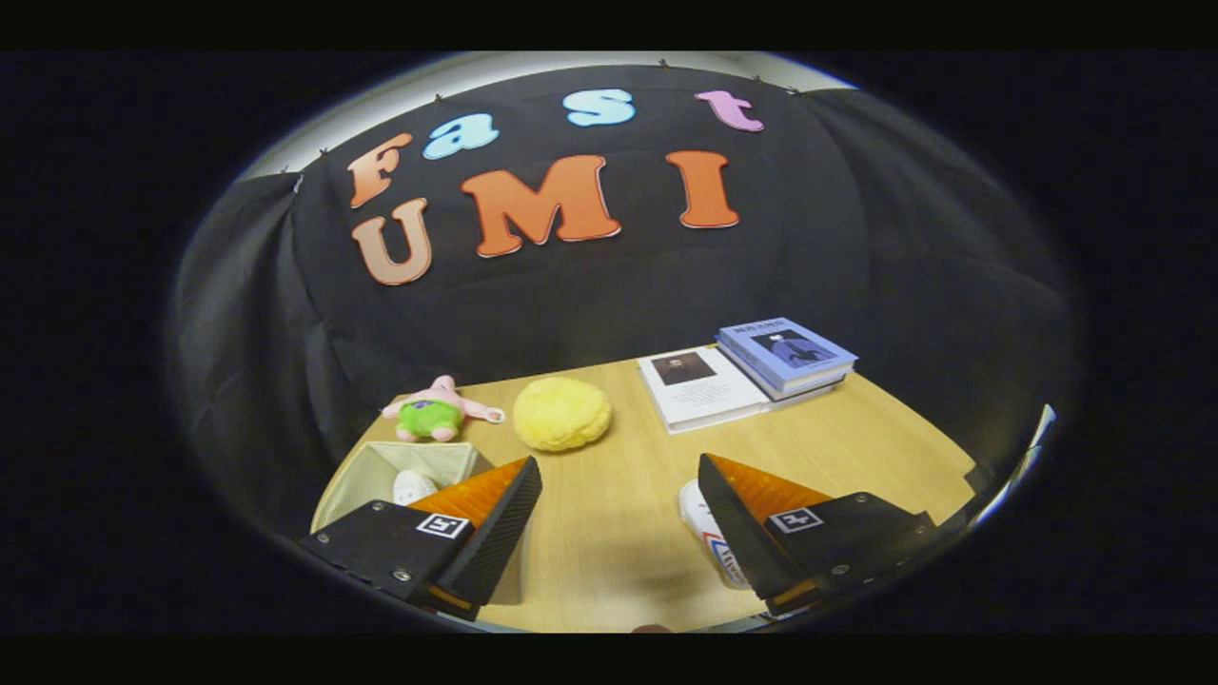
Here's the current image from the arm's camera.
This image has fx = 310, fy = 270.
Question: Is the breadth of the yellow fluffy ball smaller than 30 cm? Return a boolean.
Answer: true

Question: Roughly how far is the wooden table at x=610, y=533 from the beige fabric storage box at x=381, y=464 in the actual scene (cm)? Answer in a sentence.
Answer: The actual distance between the wooden table and the beige fabric storage box is close to 32.1 cm.

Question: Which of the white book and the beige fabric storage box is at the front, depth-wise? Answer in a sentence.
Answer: Comparing the white book and the beige fabric storage box, the smaller distance from the camera belongs to the beige fabric storage box.

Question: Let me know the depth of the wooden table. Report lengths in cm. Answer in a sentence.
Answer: In this image, the depth of the wooden table is roughly 32.3 cm.

